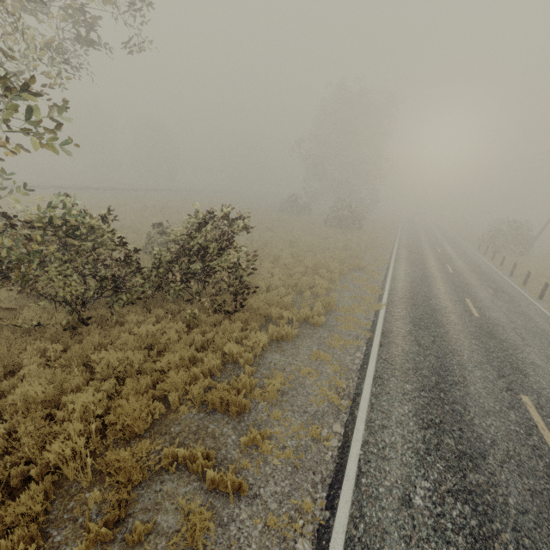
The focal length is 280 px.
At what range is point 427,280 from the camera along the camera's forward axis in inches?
615

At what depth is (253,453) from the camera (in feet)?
16.3

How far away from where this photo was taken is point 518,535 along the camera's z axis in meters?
3.98

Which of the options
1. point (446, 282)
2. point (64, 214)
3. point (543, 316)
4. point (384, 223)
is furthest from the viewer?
point (384, 223)

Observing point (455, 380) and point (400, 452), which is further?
point (455, 380)

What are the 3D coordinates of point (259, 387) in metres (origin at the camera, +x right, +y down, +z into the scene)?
(-0.38, 2.67, 6.54)

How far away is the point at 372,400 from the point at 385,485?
77.9 inches

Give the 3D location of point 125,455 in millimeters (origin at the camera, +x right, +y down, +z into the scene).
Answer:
(-2150, 2582, 3943)

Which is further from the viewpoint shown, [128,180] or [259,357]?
[128,180]

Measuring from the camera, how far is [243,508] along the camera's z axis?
13.5 ft

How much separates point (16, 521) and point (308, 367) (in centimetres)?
581

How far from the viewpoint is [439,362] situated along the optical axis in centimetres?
799

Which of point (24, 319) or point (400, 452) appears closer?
point (400, 452)

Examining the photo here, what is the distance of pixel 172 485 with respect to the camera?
4.32m

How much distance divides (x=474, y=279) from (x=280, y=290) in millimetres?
13165

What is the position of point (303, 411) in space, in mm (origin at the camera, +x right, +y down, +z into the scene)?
(630, 2980, 6016)

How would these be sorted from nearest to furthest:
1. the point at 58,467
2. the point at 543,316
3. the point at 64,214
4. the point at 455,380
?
the point at 58,467 < the point at 64,214 < the point at 455,380 < the point at 543,316

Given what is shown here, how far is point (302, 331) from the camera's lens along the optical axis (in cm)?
921

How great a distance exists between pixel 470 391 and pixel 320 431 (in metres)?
4.21

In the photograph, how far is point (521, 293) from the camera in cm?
1577

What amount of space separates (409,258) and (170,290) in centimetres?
1798
